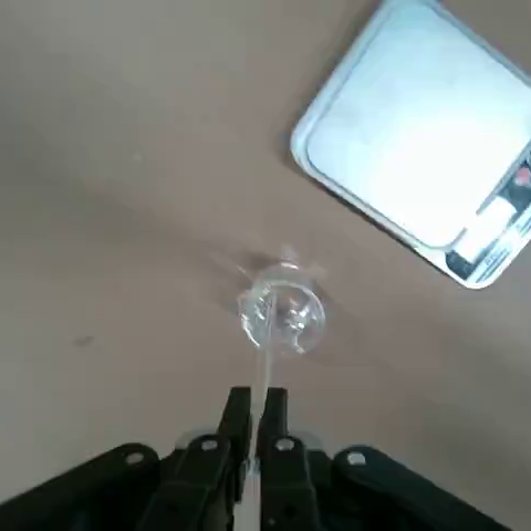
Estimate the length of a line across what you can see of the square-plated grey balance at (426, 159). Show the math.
Physical size ~ 14.4 cm
Endpoints: (377, 221), (506, 60)
Size in pixels = sqrt((506 - 377)**2 + (221 - 60)**2) = 206 px
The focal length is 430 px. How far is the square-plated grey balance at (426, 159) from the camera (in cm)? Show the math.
Distance = focal length * physical size / size in pixels = 430 * 14.4 / 206 = 30.1 cm
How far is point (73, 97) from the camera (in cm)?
34.1
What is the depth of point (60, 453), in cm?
42.1
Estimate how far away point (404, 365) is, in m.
0.395
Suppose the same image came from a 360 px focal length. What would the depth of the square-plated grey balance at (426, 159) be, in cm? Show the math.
Distance = focal length * physical size / size in pixels = 360 * 14.4 / 206 = 25.2 cm
